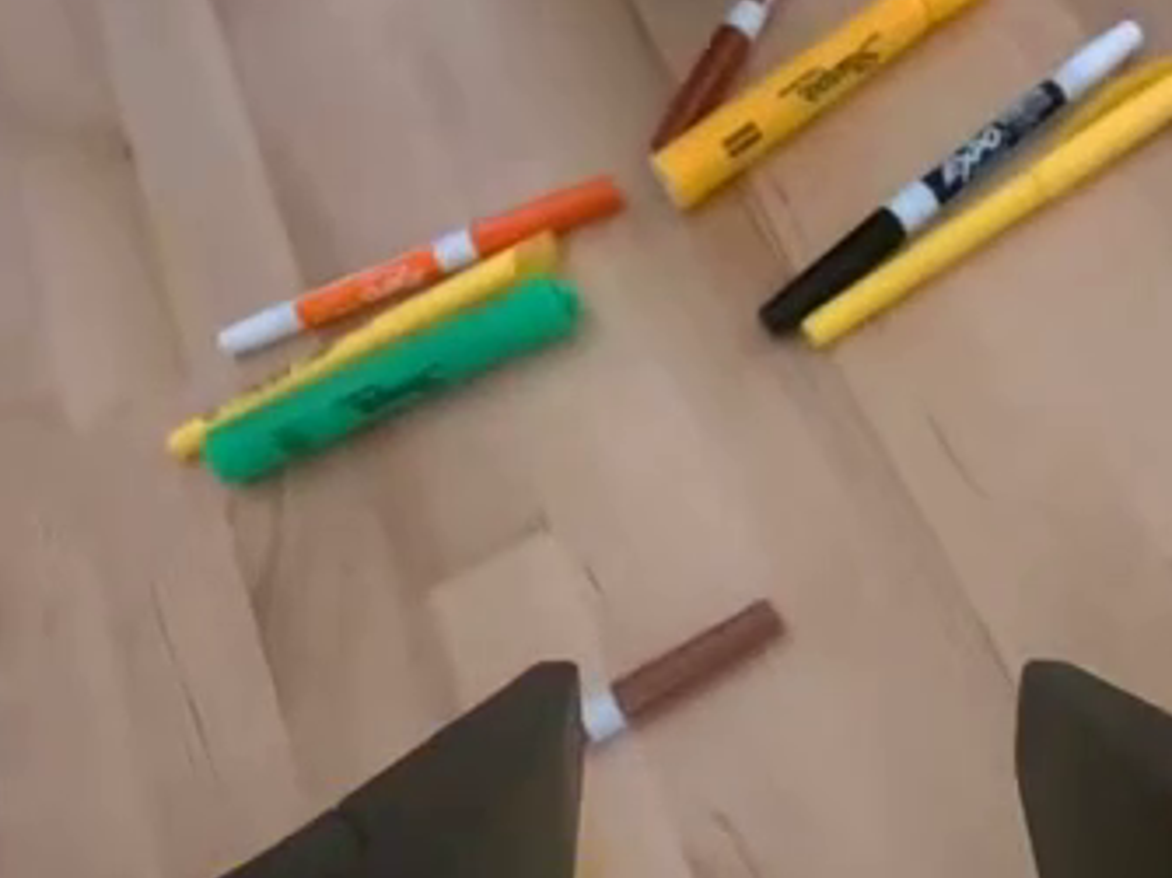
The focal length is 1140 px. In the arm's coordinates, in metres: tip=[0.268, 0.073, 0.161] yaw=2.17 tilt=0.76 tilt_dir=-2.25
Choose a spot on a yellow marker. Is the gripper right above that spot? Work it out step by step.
Yellow marker: at (1149, 96)
Where the gripper would land: (938, 847)
Error right in the image ~ 0.071 m
Error up in the image ~ 0.196 m
Image right, in the arm's axes = (cos(yaw), sin(yaw)) = (cos(2.17), sin(2.17)) = (-0.564, 0.826)
Image up, in the arm's axes = (-sin(yaw), cos(yaw)) = (-0.826, -0.564)
Move = error right * image right + error up * image up = 0.071 * (-0.564, 0.826) + 0.196 * (-0.826, -0.564) = (-0.202, -0.052) m
Goal = tip + move = (0.268, 0.073) + (-0.202, -0.052) = (0.066, 0.021) m
Distance to move = sqrt((-0.202)**2 + (-0.052)**2) = 0.209 m
Lined up (within 0.02 m)? 0.209 >= 0.02, so no
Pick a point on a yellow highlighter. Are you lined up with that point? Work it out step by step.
Yellow highlighter: at (537, 253)
Where the gripper would land: (938, 847)
Error right in the image ~ -0.107 m
Error up in the image ~ 0.173 m
Image right, in the arm's axes = (cos(yaw), sin(yaw)) = (cos(2.17), sin(2.17)) = (-0.564, 0.826)
Image up, in the arm's axes = (-sin(yaw), cos(yaw)) = (-0.826, -0.564)
Move = error right * image right + error up * image up = -0.107 * (-0.564, 0.826) + 0.173 * (-0.826, -0.564) = (-0.083, -0.186) m
Goal = tip + move = (0.268, 0.073) + (-0.083, -0.186) = (0.185, -0.113) m
Distance to move = sqrt((-0.083)**2 + (-0.186)**2) = 0.204 m
Lined up (within 0.02 m)? 0.204 >= 0.02, so no
